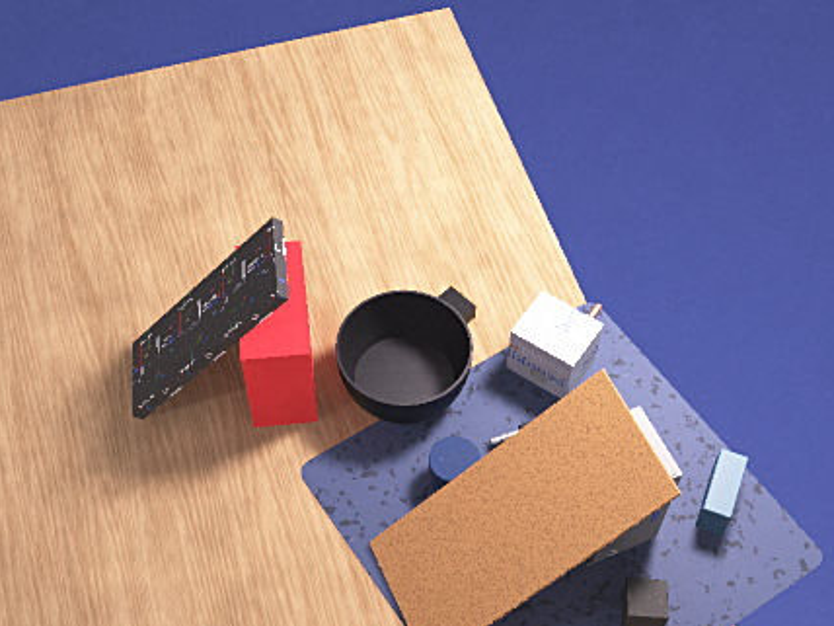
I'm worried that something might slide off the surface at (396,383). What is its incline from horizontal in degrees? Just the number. 0
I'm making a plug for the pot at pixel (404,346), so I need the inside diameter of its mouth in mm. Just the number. 117
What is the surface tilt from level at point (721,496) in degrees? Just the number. 0
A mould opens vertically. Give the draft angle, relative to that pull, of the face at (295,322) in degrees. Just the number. 90
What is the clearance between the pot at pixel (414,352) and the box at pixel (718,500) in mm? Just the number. 228
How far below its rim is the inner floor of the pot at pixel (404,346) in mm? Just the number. 54
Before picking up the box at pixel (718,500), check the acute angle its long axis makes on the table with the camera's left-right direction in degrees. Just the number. 69
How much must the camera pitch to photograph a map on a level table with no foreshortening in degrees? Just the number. 35
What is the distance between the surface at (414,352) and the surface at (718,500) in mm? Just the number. 308
